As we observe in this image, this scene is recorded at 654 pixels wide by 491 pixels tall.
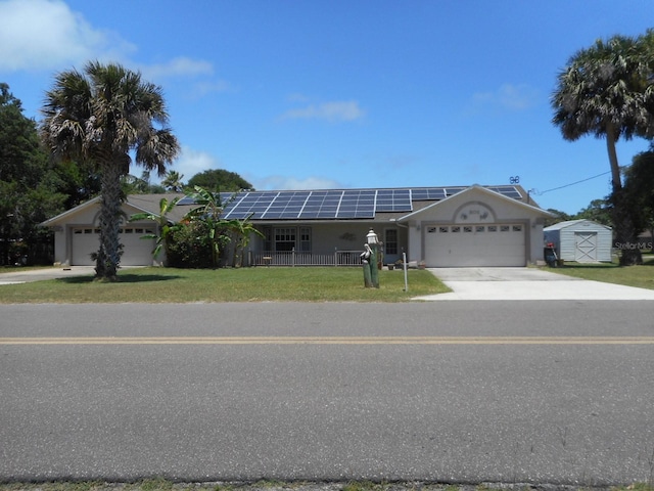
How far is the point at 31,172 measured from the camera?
3475cm

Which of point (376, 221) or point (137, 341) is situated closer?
point (137, 341)

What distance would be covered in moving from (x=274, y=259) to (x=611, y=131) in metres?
18.1

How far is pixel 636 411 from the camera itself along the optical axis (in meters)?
4.66

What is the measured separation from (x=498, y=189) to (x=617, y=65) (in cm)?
886

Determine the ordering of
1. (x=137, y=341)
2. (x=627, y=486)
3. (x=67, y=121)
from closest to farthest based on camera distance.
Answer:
(x=627, y=486) → (x=137, y=341) → (x=67, y=121)

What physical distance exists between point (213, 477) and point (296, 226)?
26100 mm

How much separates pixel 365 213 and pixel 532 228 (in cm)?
854

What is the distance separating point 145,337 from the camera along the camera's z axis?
26.8 ft

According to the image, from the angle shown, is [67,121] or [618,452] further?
[67,121]

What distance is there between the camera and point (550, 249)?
2611 cm

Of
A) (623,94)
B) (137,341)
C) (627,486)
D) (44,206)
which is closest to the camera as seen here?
(627,486)

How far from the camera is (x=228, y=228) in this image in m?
27.3

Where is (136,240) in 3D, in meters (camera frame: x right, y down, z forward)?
(-10.44, -0.25, 28.42)

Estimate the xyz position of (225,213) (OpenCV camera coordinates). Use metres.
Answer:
(-5.76, -1.82, 29.36)

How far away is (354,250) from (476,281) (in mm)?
11334

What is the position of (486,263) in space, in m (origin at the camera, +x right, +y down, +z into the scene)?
(7.99, 0.89, 25.91)

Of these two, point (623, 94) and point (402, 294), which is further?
point (623, 94)

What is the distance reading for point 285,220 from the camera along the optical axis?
28.2 meters

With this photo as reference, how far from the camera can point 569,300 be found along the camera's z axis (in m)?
12.6

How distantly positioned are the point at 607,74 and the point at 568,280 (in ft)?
39.2

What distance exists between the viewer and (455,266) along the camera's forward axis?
1024 inches

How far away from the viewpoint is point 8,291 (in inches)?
623
